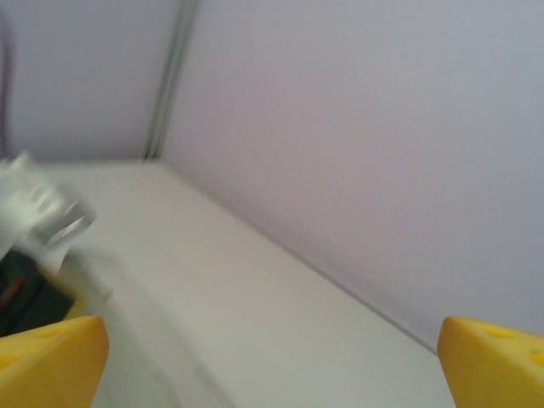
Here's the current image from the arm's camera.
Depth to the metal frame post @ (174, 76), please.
84.9cm.
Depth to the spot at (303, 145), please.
71.9cm.
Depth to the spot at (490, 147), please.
53.0cm.
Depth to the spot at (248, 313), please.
50.4cm.
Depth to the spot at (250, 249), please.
66.3cm.
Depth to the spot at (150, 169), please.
81.1cm.
